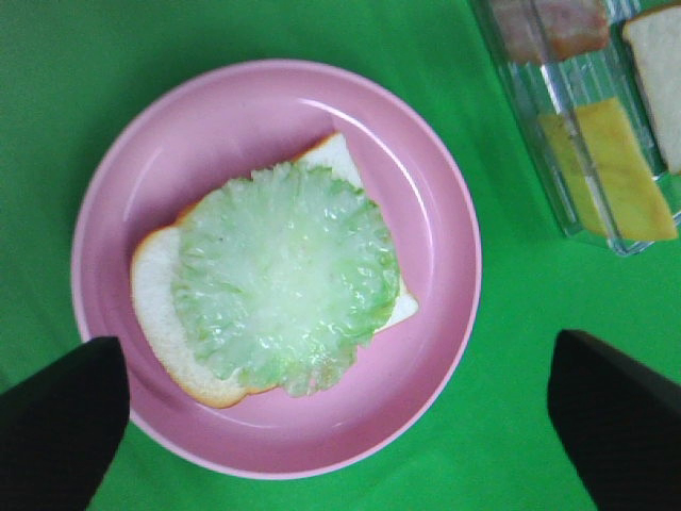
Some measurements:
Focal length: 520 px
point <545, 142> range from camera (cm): 32.6
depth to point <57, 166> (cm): 25.6
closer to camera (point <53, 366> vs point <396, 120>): point <53, 366>
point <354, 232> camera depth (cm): 27.4
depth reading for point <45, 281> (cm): 25.9
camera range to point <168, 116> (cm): 24.7
